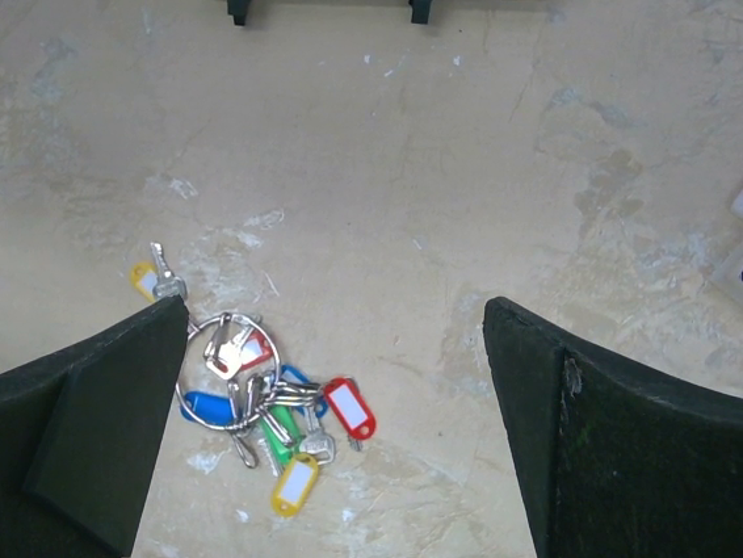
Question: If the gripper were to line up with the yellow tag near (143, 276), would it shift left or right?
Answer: Looks like left.

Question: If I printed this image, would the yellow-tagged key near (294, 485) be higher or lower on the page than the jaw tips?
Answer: The yellow-tagged key near (294, 485) is lower in the image.

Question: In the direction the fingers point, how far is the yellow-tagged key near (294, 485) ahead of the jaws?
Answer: Something like 2.2 centimeters.

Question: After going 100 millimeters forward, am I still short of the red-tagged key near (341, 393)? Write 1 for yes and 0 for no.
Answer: 0

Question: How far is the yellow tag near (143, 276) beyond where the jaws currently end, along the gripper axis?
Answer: Roughly 16.2 centimeters ahead of the tips.

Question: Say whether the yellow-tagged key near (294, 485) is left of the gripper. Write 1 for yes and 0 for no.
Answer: 1

